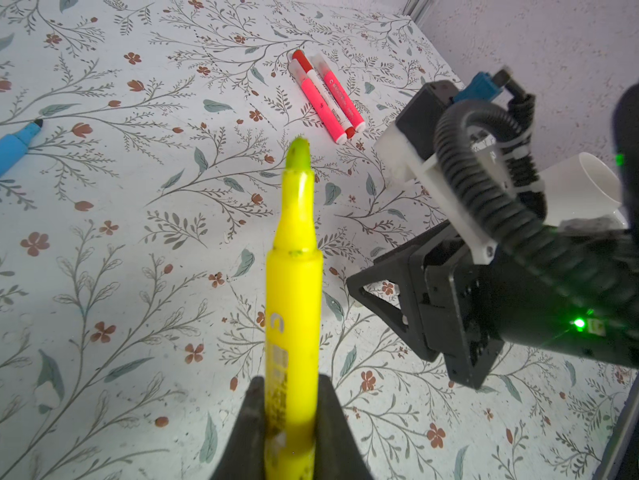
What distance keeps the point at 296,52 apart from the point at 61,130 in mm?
296

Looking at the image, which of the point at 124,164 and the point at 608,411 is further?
the point at 608,411

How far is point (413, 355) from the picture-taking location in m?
0.270

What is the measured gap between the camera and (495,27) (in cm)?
56.7

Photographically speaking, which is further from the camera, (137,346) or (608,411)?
(608,411)

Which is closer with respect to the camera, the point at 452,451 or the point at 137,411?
the point at 137,411

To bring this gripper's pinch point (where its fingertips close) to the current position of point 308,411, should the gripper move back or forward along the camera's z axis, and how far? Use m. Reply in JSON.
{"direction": "back", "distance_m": 0.025}

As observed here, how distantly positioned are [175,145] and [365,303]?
227 mm

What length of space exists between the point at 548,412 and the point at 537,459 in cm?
5.1

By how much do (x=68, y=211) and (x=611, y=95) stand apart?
0.759 m

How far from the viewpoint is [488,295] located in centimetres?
15.2

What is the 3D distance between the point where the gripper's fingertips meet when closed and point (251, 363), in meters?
0.126

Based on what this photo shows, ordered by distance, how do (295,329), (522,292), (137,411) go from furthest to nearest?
(137,411) → (522,292) → (295,329)

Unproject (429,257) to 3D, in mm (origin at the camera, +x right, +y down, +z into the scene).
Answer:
(64, 10, 166)

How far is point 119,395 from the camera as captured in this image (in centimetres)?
16.4

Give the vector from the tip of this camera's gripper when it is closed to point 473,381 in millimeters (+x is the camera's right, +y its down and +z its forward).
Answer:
(89, 18, 54)

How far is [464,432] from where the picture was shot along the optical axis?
0.260 metres

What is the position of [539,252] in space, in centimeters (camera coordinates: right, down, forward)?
(5.4, 0.3, 7.3)

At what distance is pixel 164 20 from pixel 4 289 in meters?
0.330

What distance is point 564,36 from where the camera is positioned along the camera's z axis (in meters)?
0.508

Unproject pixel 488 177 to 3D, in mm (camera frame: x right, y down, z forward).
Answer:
(49, -18, 85)

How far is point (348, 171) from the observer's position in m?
0.338

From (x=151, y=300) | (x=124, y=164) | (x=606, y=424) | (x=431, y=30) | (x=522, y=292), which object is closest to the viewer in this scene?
(x=522, y=292)

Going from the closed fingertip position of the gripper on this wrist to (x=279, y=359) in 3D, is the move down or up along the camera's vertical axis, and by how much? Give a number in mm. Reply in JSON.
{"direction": "up", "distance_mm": 22}

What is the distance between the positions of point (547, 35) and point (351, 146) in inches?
18.06

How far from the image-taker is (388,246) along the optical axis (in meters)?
0.314

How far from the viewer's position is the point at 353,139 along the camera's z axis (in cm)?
36.9
